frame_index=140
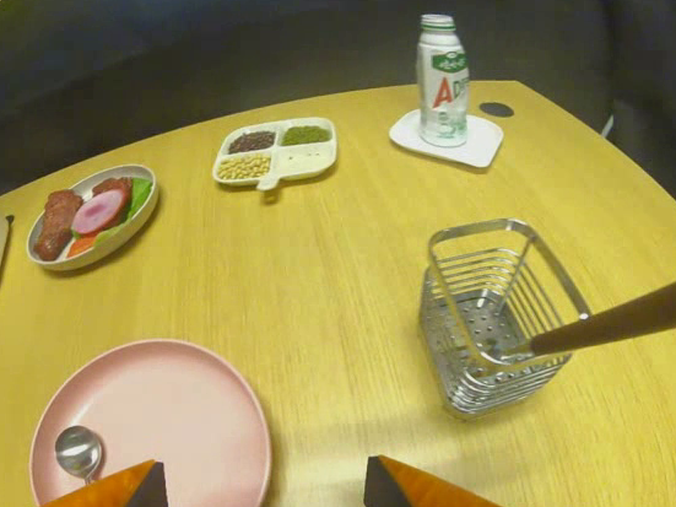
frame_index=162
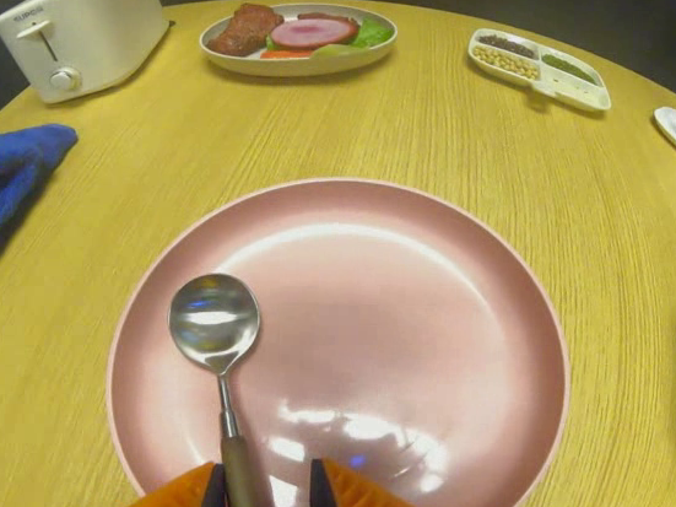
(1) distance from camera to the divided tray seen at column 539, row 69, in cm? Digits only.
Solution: 36
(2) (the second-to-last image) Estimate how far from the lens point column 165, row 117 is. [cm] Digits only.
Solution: 68
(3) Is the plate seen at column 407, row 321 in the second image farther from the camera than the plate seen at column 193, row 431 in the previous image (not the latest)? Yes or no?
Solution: No.
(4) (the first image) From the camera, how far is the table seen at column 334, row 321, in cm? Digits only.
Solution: 32
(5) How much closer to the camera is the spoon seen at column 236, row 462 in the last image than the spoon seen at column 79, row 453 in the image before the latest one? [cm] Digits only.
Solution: 9
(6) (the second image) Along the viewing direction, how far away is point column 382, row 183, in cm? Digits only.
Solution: 20
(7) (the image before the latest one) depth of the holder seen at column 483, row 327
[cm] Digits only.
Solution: 29
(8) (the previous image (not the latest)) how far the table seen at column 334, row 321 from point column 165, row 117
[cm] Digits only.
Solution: 61
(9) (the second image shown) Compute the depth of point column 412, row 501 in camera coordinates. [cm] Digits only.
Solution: 13
